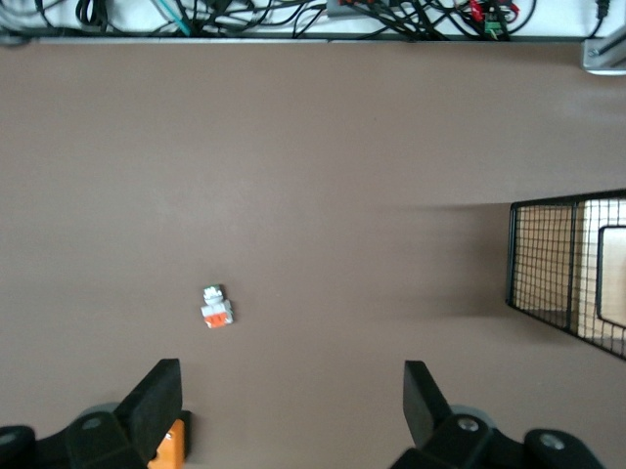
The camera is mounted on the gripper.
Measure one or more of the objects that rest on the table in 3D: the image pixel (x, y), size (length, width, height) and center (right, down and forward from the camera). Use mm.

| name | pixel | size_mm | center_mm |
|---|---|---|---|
| small white orange toy | [216, 312] | [63, 42, 28] | [-152, 112, 595] |

